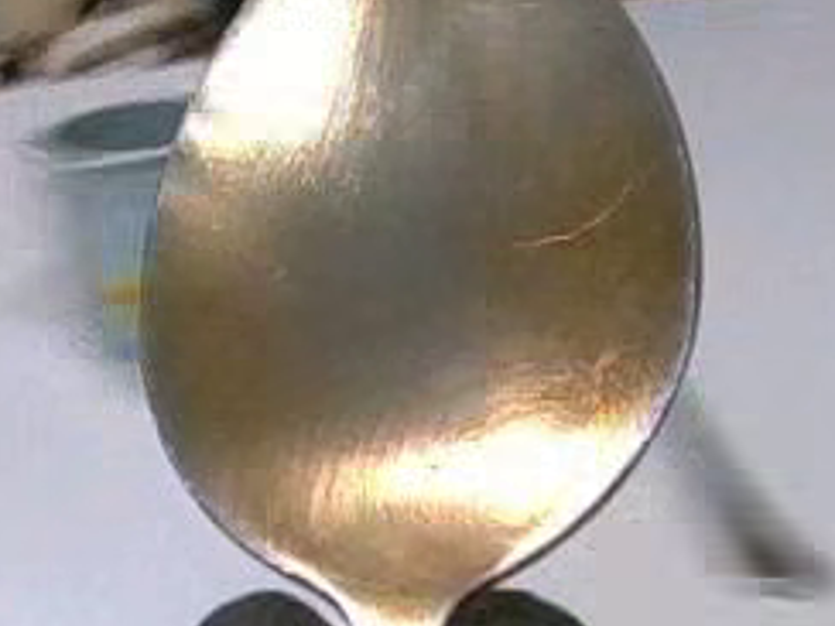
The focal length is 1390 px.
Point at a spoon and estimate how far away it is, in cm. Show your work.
Position in the image: (422, 268)
Edges: (142, 316), (600, 507)
Apparent size = √((600 - 142)² + (507 - 316)²) = 496 px
True size ≈ 4.2 cm
Distance from the camera = focal length · true size / apparent size = 1390 · 4.2 / 496 = 11.8 cm
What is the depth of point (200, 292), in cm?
11.9
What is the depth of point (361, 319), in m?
0.116
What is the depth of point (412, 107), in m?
0.118
